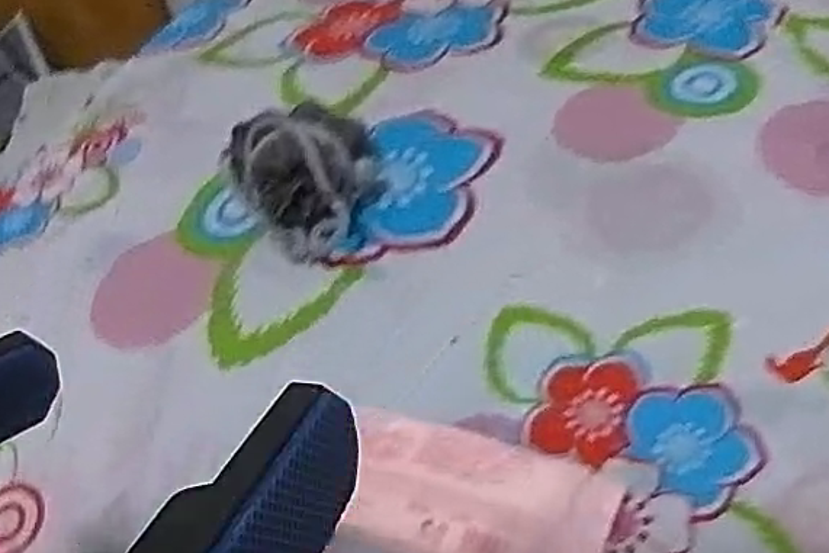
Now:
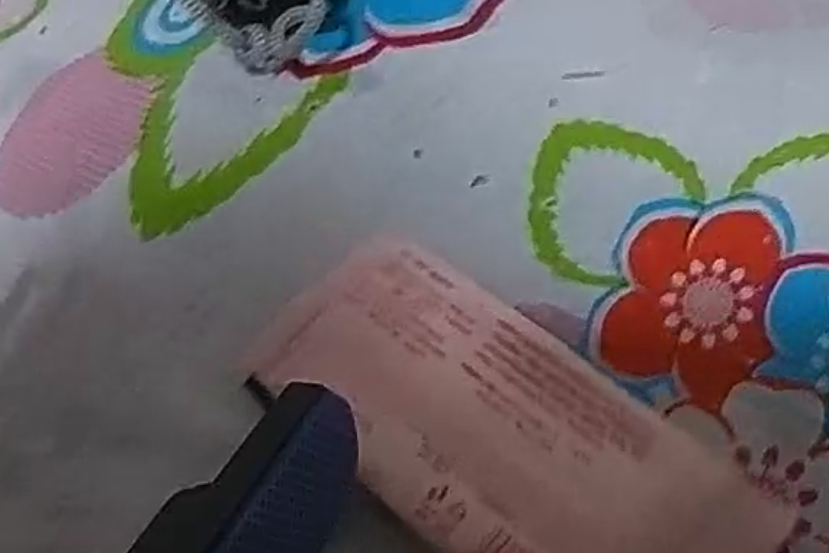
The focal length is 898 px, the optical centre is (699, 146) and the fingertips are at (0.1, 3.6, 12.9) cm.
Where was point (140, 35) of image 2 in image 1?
[202, 226]
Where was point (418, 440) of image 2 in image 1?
[409, 500]
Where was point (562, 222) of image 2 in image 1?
[505, 367]
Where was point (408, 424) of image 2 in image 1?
[400, 493]
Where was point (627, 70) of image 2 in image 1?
[549, 274]
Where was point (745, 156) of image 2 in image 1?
[621, 329]
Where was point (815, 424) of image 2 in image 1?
[653, 481]
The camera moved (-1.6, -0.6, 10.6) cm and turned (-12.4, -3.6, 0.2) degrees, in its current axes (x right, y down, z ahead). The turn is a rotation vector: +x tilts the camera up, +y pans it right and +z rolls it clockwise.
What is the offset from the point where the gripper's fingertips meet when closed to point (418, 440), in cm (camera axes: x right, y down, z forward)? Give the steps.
Same point in image 1: (409, 500)
Lens distortion: too large to triangulate
Estimated depth ≈ 13.0 cm
Right of the camera ≈ -4.4 cm
Down from the camera ≈ 4.6 cm
Offset = (right, down, depth) − fingertips = (-4.4, 4.6, 13.0) − (0.1, 3.6, 12.9) = (-4.5, 1.0, 0.1) cm
Between the fingers? maybe
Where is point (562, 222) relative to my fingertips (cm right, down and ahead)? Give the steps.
Same point in image 1: (505, 367)
Lens distortion: too large to triangulate
Estimated depth ≈ 16.8 cm
Right of the camera = (x − centre x) × depth / focal length = (562 − 699) × 16.8 / 898 = -2.6 cm
Down from the camera = (y − centre y) × depth / focal length = (222 − 146) × 16.8 / 898 = 1.4 cm
Offset = (right, down, depth) − fingertips = (-2.6, 1.4, 16.8) − (0.1, 3.6, 12.9) = (-2.7, -2.2, 3.9) cm
Between the fingers? no
